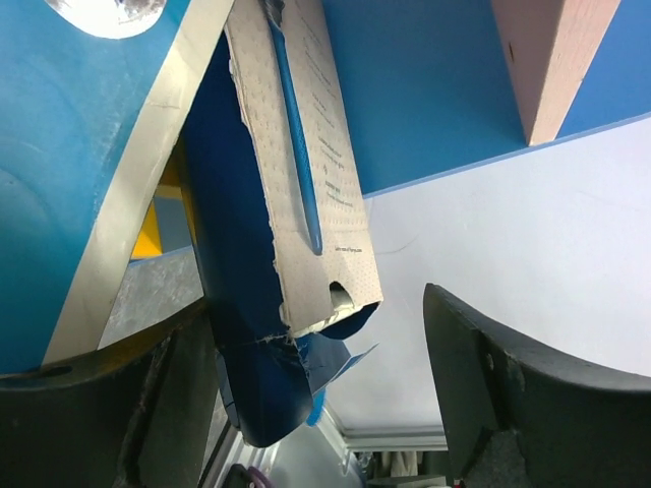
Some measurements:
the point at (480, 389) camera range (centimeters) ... 9.1
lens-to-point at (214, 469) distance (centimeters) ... 47.5
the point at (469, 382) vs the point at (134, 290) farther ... point at (134, 290)
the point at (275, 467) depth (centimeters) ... 57.5
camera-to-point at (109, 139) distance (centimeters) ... 7.8
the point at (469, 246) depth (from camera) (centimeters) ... 49.5
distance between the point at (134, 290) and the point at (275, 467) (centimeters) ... 33.6
